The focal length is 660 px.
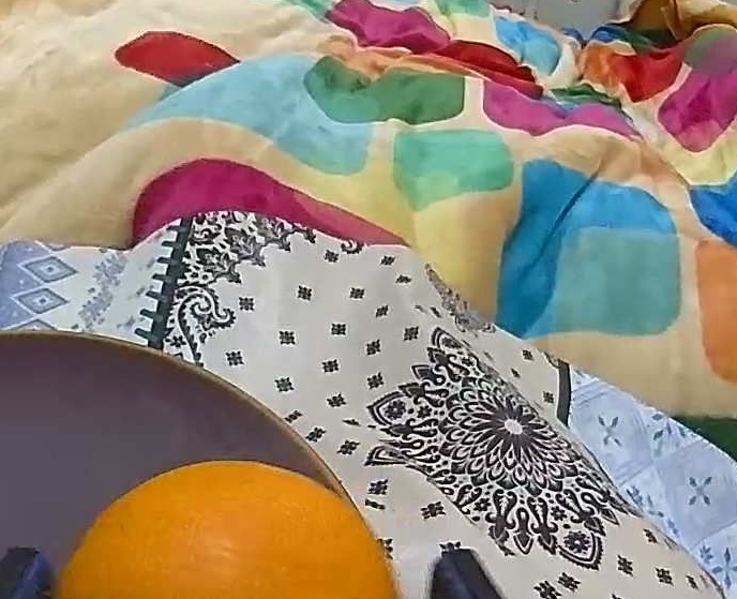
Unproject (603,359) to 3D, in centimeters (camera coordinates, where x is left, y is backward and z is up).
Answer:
(-13.0, -34.9, -2.9)

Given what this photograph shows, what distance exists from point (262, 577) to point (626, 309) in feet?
1.06

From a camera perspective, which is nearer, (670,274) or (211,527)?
(211,527)

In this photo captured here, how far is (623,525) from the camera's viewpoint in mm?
188

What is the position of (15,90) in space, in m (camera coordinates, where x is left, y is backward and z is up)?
(0.231, -0.392, 0.152)

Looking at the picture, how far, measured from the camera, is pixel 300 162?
14.03 inches

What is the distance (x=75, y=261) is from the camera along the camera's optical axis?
1.012 feet

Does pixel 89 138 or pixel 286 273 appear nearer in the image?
pixel 286 273

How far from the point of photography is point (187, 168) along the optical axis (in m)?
0.32

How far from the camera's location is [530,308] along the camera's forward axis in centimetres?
37.5

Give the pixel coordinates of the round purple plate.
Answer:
(84,416)

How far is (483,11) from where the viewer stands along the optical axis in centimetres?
83.8

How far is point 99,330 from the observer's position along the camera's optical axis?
0.904 feet

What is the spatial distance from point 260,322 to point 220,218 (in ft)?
0.19

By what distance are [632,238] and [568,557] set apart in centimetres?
27.1

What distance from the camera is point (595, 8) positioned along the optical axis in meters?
1.34

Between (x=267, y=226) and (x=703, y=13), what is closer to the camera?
(x=267, y=226)

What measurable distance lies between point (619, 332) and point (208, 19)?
423mm
